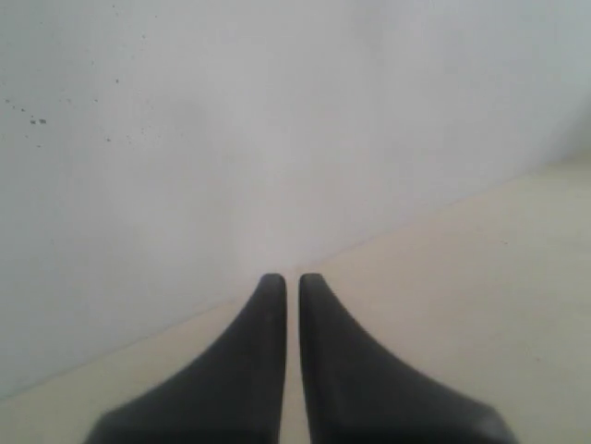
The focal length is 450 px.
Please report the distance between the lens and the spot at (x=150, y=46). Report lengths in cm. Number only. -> 48.2
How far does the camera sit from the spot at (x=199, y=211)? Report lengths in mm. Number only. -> 586
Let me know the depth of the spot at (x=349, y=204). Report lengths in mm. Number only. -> 714
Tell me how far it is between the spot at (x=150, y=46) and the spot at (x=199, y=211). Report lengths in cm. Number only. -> 20.6
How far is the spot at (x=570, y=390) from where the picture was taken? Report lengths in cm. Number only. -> 43.4
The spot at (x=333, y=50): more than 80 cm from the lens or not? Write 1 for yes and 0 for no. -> 0
